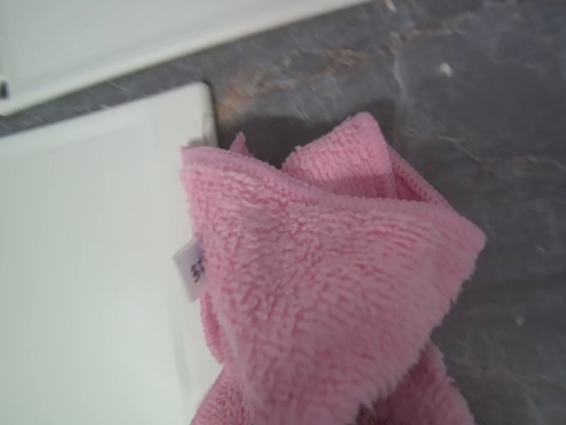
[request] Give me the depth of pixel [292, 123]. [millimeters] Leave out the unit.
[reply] 109
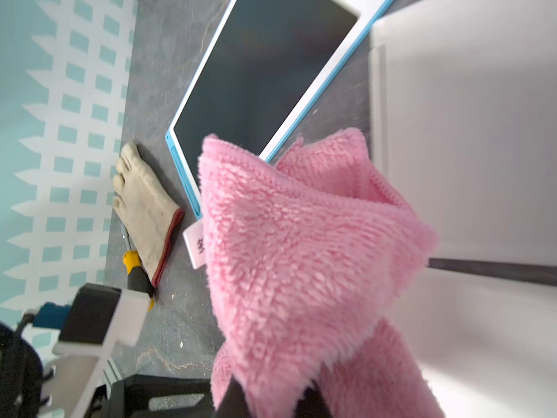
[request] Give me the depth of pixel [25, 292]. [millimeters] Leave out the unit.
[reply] 464
